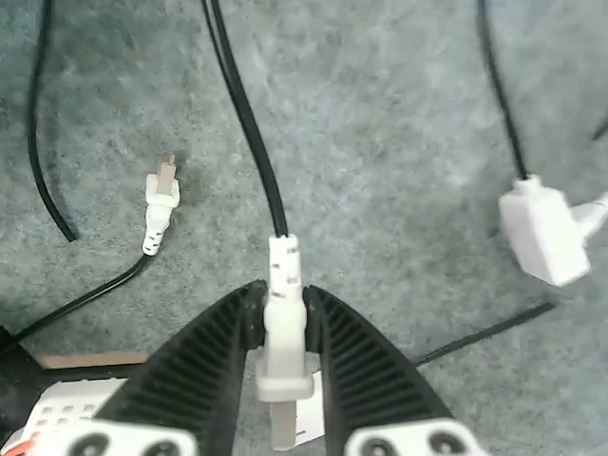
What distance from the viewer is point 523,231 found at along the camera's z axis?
0.22 metres

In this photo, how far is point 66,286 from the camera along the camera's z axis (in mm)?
225

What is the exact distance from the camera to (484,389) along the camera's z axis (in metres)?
0.27

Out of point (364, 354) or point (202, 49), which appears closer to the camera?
point (364, 354)

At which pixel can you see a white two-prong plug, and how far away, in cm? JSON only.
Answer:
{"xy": [282, 356], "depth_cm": 11.6}

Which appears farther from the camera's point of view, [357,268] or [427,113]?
[357,268]

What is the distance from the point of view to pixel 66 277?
22.4 centimetres

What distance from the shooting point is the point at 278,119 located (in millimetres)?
208

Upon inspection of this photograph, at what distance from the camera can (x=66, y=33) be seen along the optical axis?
19.0 cm

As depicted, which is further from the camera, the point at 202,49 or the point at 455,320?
the point at 455,320

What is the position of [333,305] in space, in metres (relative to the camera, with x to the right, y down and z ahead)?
(0.006, 0.021, 0.120)

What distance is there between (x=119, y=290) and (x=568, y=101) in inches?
9.92

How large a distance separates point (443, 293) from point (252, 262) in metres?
0.11

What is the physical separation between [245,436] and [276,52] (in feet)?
0.72

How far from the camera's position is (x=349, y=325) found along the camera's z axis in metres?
0.11

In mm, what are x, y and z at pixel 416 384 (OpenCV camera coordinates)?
(21, 32, 89)

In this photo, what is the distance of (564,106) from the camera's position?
0.715ft

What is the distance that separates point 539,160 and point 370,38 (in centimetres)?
10.9
